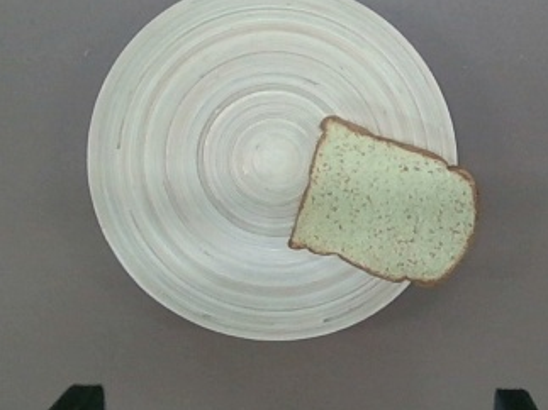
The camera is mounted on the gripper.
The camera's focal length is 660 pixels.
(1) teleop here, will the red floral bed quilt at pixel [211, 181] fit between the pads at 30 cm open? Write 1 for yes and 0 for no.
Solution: I'd need a view that shows the red floral bed quilt, and this one doesn't.
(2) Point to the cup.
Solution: I can't find the cup in this picture.
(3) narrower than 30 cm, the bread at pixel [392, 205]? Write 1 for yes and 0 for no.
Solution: 1
